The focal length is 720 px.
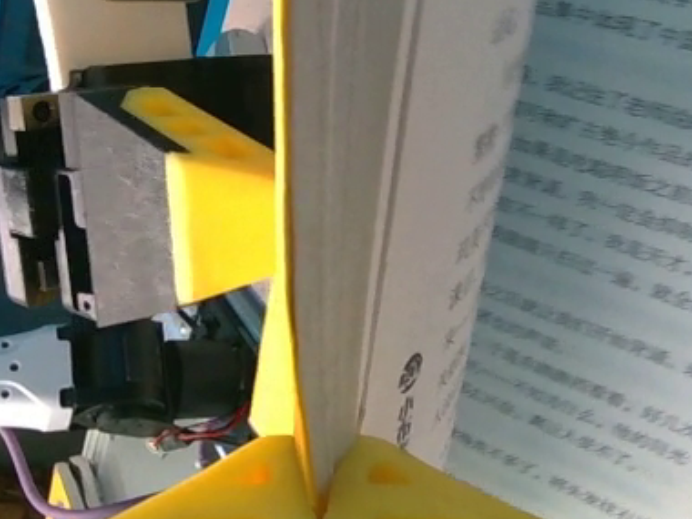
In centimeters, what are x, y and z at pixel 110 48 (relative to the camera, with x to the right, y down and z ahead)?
(-7.0, -6.3, 20.5)

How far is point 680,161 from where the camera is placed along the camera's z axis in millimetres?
274

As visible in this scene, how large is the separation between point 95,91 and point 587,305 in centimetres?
22.3

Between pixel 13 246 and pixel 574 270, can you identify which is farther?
pixel 574 270

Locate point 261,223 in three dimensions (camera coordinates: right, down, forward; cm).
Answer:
(-1.8, -0.8, 15.3)

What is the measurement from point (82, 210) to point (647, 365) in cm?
23.0

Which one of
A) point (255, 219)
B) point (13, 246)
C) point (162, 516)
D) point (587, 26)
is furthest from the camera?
point (587, 26)

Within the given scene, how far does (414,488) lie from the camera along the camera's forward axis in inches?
3.05

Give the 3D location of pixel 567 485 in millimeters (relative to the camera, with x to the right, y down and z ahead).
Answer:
(97, 99, 325)

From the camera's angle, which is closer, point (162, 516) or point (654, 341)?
point (162, 516)

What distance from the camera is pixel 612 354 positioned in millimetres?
304

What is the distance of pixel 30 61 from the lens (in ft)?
2.30

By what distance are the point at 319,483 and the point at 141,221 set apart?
9.6 centimetres

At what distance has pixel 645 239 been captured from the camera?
0.29m

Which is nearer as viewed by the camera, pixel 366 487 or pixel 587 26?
pixel 366 487

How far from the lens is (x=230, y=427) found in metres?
0.58

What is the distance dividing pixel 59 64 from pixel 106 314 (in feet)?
0.26

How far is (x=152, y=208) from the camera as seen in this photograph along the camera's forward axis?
0.503 ft

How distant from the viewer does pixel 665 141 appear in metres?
0.28

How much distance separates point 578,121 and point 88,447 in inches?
29.49

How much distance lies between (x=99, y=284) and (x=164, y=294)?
0.03 meters

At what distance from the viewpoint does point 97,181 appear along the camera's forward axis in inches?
6.42

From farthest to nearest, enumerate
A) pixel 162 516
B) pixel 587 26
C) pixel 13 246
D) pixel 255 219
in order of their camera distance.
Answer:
1. pixel 587 26
2. pixel 13 246
3. pixel 255 219
4. pixel 162 516
